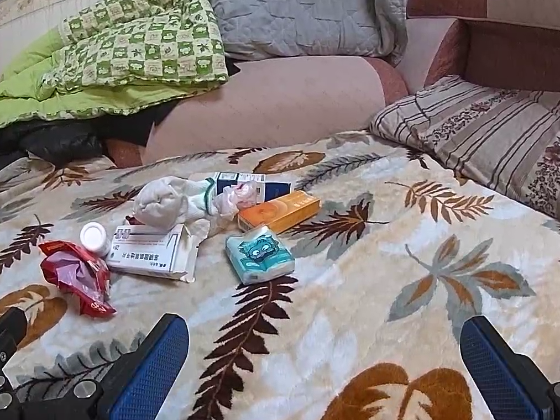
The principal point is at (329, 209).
With the camera at the origin and axes x right, y up, z backward, what are the coordinates of the teal tissue pack in centimeters?
-6.7, -3.7, -33.8
